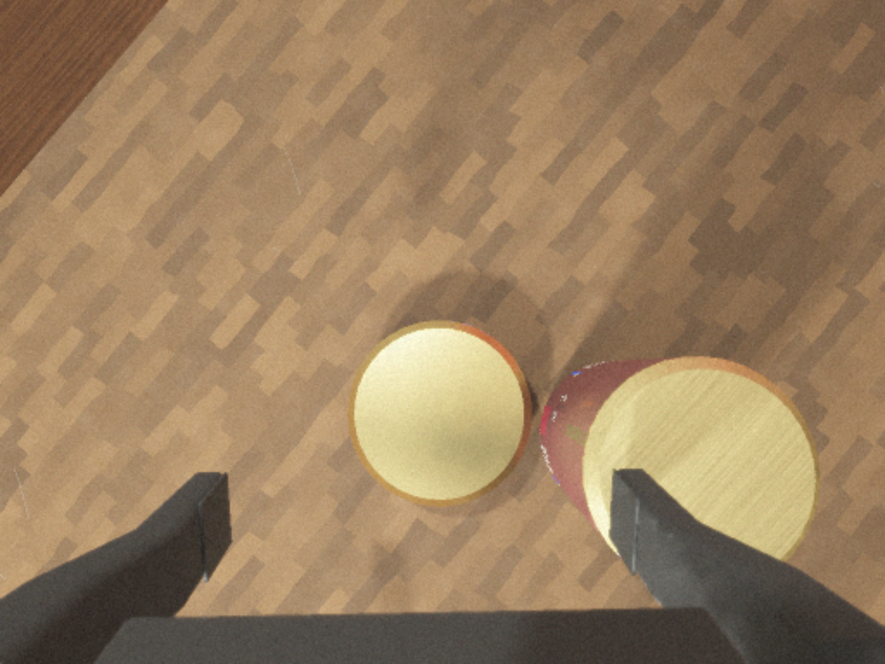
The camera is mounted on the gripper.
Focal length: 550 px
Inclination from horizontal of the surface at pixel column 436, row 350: 0 degrees
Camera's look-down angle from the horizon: 86 degrees
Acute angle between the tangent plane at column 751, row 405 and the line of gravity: 90 degrees
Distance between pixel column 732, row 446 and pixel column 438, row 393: 12 centimeters
